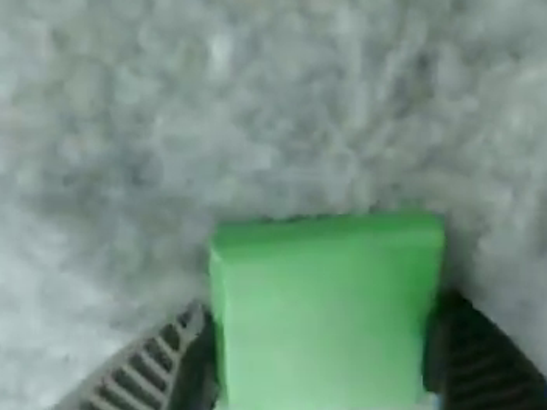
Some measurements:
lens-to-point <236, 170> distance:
3.6 inches.
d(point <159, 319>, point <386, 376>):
1.4 inches.
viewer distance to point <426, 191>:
3.7 inches.
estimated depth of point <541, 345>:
4.3 inches.
